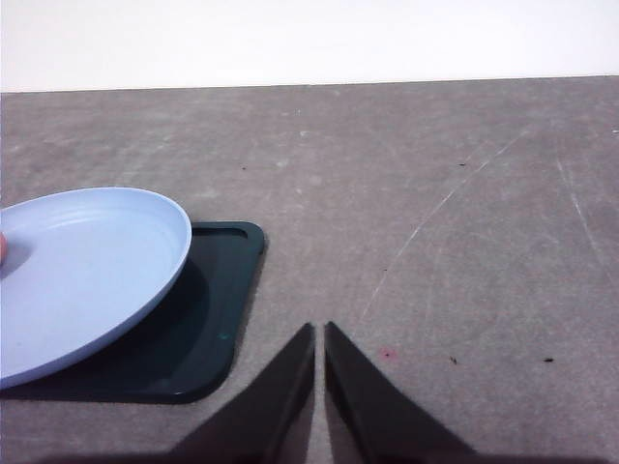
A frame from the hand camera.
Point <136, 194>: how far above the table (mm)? about 30 millimeters
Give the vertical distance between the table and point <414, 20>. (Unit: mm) about 87 millimeters
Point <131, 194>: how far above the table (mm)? about 30 millimeters
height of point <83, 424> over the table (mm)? about 0 millimeters
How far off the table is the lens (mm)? about 206 millimeters
